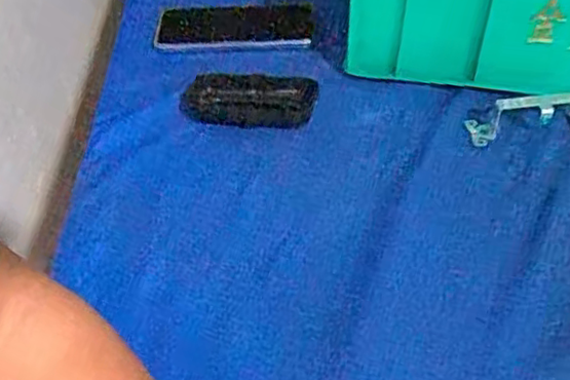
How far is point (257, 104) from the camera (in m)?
0.57
